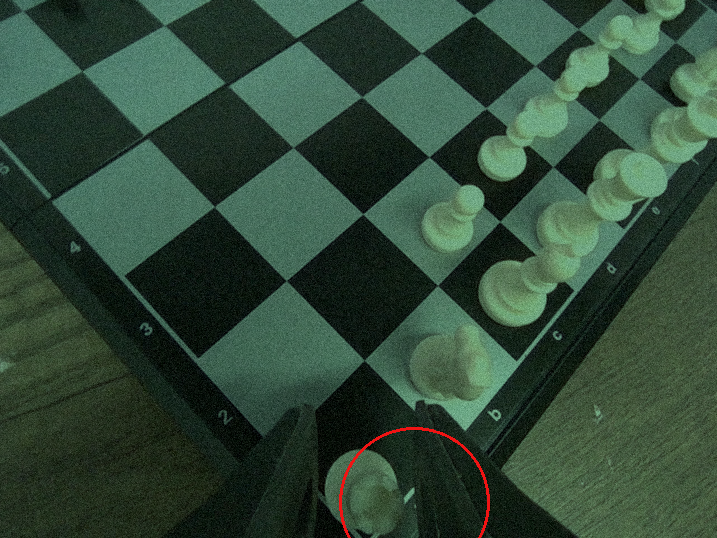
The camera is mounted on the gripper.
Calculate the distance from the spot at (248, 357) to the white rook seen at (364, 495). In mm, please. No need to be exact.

~48 mm

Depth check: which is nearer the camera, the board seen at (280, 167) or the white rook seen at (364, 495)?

The white rook

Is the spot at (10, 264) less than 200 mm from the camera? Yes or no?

Yes

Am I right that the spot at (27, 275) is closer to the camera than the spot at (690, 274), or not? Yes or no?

Yes

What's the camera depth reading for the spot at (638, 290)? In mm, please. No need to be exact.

~160 mm

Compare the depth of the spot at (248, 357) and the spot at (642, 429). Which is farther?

The spot at (642, 429)

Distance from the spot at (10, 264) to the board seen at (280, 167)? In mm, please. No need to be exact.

~87 mm

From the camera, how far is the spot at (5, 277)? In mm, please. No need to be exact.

~133 mm

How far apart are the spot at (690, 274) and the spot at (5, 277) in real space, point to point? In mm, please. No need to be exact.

~236 mm

